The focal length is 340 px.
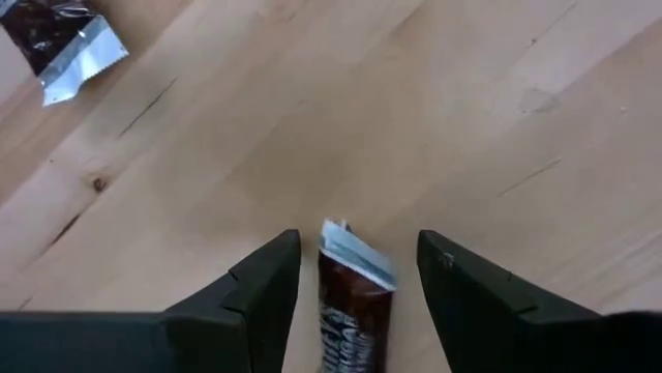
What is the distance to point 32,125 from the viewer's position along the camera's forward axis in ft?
0.350

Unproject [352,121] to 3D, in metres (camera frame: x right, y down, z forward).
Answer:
(0.006, -0.020, 0.100)

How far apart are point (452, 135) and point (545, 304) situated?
0.053 metres

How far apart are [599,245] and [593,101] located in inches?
1.77

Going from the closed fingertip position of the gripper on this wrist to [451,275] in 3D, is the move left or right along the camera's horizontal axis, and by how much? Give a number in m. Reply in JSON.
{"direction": "right", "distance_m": 0.019}

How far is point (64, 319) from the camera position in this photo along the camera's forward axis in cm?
3.4

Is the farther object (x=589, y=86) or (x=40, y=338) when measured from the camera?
(x=589, y=86)

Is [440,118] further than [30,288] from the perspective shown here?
No

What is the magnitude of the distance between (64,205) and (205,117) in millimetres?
60

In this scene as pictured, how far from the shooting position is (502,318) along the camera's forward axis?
64mm

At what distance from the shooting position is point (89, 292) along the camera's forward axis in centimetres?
12.1

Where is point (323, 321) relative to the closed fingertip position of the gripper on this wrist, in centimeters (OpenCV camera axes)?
(-1.3, 2.6, 0.4)

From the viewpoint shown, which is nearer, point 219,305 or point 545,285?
point 219,305

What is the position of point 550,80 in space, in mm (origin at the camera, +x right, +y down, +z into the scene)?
(61, -31, 94)

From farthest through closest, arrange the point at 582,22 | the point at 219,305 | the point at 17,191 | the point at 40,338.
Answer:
the point at 17,191 → the point at 582,22 → the point at 219,305 → the point at 40,338

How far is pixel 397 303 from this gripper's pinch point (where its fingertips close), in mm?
23

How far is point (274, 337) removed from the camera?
7.4 centimetres

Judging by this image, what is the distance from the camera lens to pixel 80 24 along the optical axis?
8.8 cm

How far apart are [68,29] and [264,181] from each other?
0.066 m

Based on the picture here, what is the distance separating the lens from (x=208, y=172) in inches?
4.20

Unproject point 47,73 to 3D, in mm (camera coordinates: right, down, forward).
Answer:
(-80, -33, 93)

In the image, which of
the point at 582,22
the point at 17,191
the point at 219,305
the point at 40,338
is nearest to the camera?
the point at 40,338

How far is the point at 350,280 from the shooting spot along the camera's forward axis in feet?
0.342

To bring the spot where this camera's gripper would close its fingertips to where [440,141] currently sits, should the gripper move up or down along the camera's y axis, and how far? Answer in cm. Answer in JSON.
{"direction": "up", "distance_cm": 3.3}

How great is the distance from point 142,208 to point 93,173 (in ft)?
0.063

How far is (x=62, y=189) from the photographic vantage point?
0.112 m

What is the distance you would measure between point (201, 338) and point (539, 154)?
0.332 feet
